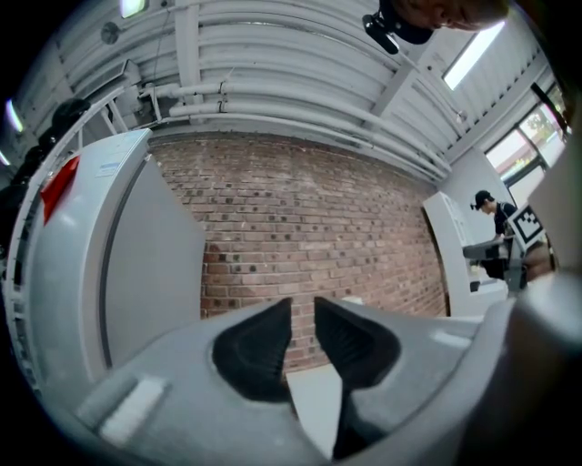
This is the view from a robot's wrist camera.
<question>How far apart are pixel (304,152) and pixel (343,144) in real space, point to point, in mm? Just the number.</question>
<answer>581</answer>
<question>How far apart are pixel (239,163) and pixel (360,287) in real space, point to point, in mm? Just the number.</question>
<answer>1177</answer>
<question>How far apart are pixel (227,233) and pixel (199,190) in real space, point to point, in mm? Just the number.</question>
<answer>364</answer>
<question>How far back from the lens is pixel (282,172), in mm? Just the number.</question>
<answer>956</answer>
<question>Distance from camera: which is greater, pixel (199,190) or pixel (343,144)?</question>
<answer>pixel (343,144)</answer>
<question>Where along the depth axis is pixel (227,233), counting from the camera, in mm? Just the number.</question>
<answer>703</answer>
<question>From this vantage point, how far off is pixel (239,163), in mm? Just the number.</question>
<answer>898</answer>
